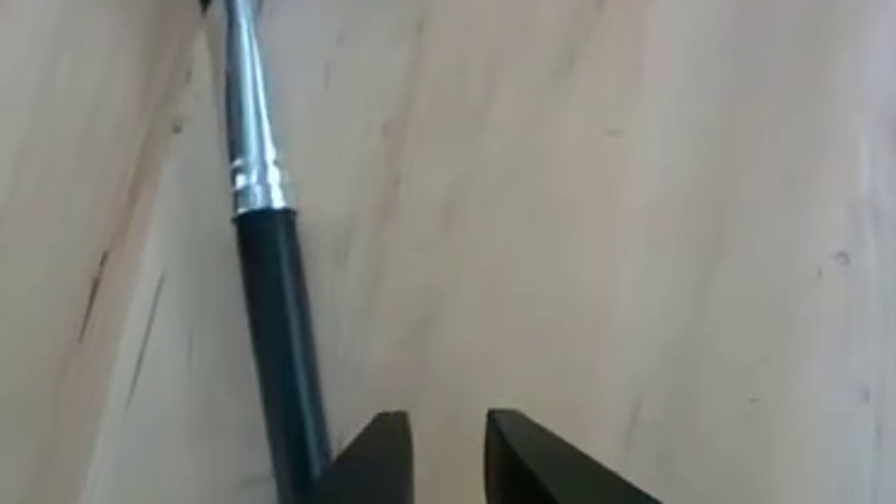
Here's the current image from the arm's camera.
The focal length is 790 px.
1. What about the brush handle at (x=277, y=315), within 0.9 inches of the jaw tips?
no
